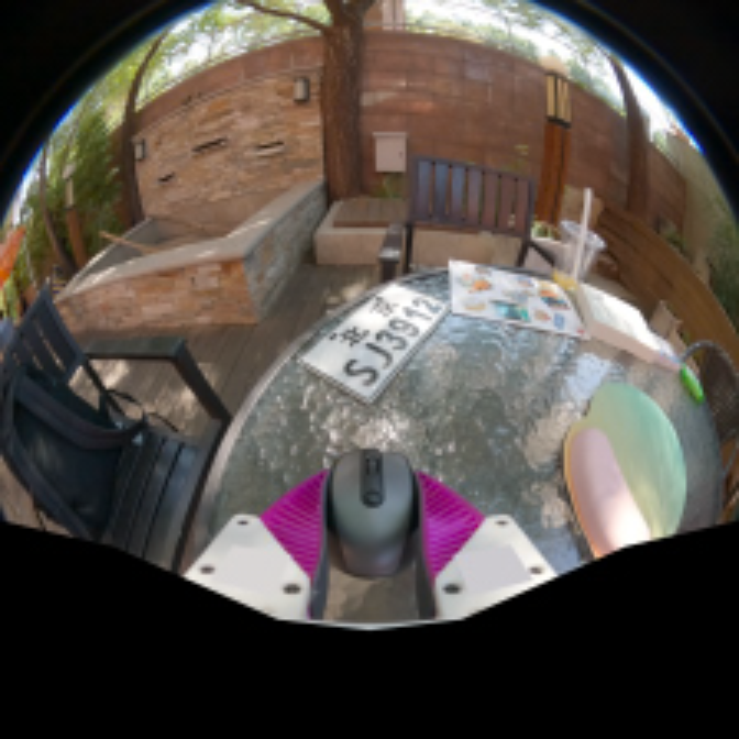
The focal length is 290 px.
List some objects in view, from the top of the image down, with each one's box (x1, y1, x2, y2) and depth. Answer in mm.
black outdoor chair: [379, 155, 554, 280], 865 mm
plastic cup with straw: [554, 188, 591, 290], 393 mm
sticker sheet: [449, 261, 587, 340], 375 mm
white license plate: [300, 284, 449, 402], 306 mm

